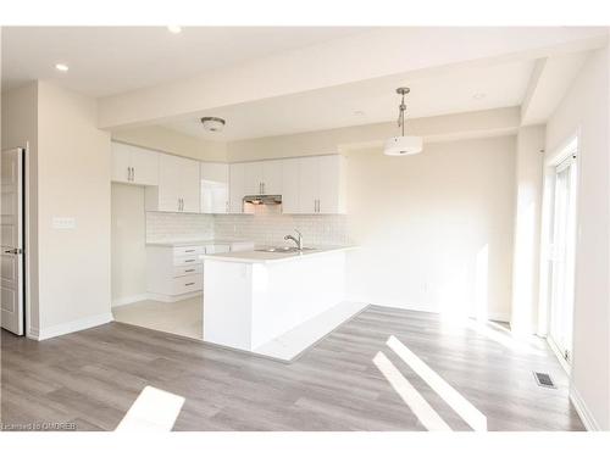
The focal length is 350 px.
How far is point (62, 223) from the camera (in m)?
3.82
